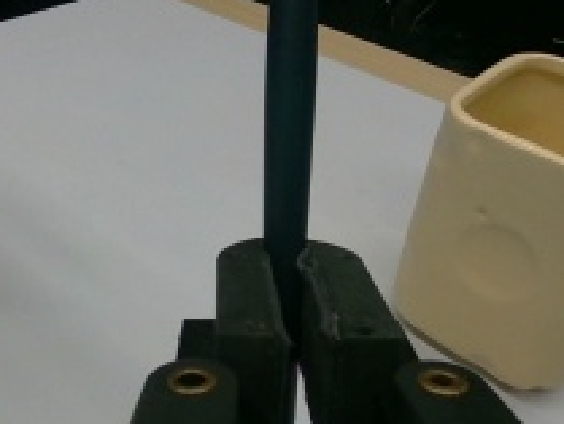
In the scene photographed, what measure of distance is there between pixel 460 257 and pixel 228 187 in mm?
162

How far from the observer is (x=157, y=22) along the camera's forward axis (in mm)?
552

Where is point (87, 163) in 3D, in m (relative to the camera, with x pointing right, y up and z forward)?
(-0.123, 0.031, 0.363)

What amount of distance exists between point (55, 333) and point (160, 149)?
0.161 meters

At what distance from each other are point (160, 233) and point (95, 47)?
0.256m

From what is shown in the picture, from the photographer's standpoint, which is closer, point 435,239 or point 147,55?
point 435,239

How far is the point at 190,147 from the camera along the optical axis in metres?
0.388

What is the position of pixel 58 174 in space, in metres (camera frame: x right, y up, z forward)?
(-0.138, 0.023, 0.352)

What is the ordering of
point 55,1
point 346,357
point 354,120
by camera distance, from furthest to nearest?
point 55,1
point 354,120
point 346,357

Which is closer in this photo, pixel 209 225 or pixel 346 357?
pixel 346 357

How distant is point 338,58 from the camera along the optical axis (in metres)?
0.557

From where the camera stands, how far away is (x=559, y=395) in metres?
0.254

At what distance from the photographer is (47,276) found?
11.15 inches

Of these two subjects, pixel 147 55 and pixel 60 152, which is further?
pixel 147 55

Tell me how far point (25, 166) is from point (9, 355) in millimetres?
150

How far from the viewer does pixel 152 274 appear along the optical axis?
0.291m

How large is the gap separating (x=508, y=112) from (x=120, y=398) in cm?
20.5

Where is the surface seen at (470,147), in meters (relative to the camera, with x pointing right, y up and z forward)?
(0.065, 0.022, 0.210)

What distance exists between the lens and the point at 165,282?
0.287 m

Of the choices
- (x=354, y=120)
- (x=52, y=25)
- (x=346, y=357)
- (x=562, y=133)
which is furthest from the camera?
(x=52, y=25)

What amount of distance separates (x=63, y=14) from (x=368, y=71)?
289 millimetres

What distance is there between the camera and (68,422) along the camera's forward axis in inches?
8.72

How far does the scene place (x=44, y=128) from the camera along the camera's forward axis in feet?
1.284
